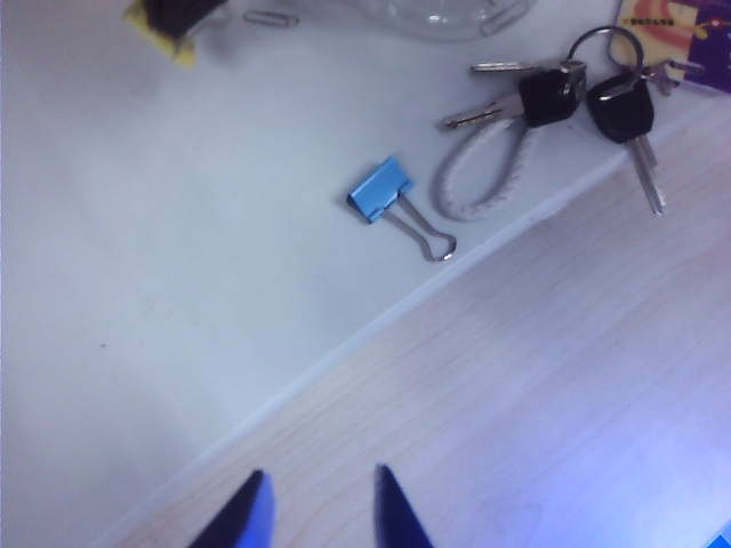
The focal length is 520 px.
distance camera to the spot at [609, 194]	11.3 inches
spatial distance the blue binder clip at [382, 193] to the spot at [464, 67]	3.1 inches
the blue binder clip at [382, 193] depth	8.4 inches
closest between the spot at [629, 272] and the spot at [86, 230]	the spot at [86, 230]
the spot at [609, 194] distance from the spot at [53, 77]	11.3 inches
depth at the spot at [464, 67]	9.5 inches
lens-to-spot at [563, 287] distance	10.6 inches
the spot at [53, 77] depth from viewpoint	9.6 inches
